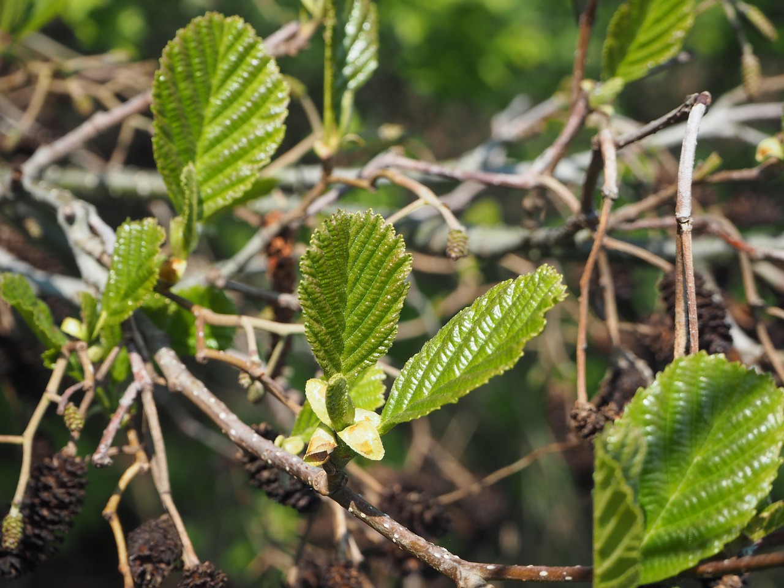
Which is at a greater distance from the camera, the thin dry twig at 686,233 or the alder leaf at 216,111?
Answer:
the alder leaf
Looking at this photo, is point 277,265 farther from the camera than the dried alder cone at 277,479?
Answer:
yes
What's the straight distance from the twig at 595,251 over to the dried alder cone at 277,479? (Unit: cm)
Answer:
about 6.7 cm
